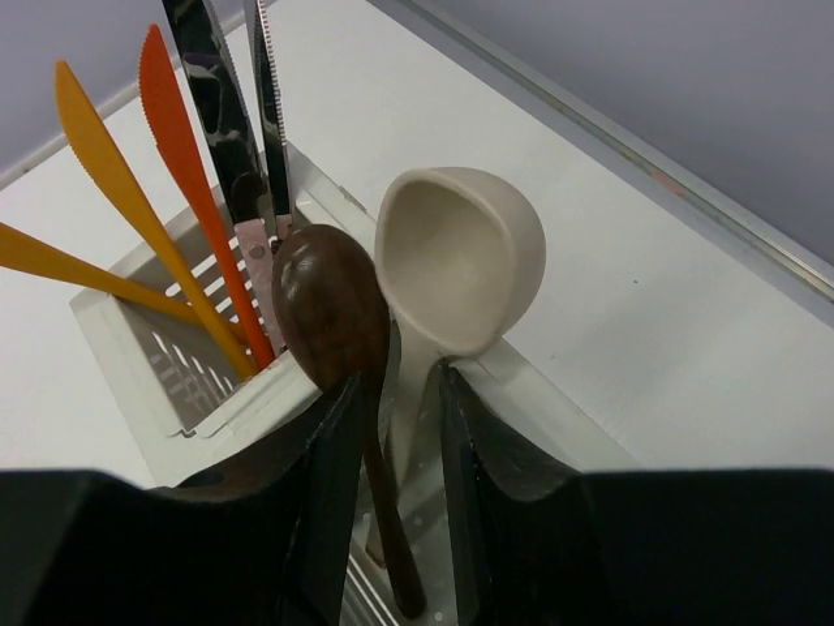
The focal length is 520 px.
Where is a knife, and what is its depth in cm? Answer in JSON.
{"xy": [196, 26], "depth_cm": 16.3}
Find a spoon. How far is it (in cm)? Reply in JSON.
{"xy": [331, 309], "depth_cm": 14.1}
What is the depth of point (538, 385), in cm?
14.3
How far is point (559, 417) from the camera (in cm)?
13.8
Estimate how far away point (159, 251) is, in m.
0.19
